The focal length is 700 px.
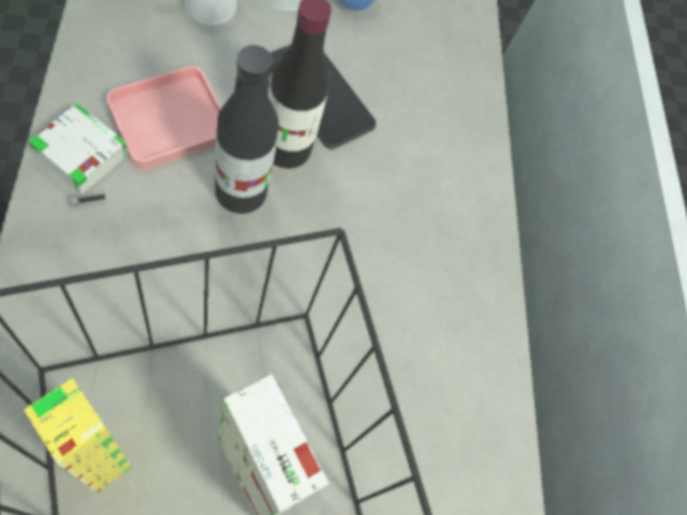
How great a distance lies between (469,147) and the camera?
2.839ft

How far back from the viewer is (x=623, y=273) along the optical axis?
784mm

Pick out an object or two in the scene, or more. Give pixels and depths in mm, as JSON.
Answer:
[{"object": "bottle", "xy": [246, 135], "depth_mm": 637}]

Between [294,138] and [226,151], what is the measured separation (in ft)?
0.346

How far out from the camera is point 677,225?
2.334ft

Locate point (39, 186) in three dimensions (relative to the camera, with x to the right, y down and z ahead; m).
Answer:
(-0.333, -0.078, 0.741)

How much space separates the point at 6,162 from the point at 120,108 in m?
0.963

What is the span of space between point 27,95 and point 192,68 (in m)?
1.065

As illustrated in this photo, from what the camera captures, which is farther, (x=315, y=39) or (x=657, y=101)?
(x=657, y=101)

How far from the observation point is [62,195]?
0.742 m

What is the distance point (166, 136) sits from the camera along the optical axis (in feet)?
2.594

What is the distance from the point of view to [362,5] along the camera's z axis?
89.3 centimetres

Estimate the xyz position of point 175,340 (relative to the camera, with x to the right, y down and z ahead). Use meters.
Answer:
(-0.169, 0.083, 0.696)

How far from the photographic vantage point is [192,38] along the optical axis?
2.813ft

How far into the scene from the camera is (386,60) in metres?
0.898

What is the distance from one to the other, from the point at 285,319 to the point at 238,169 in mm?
163
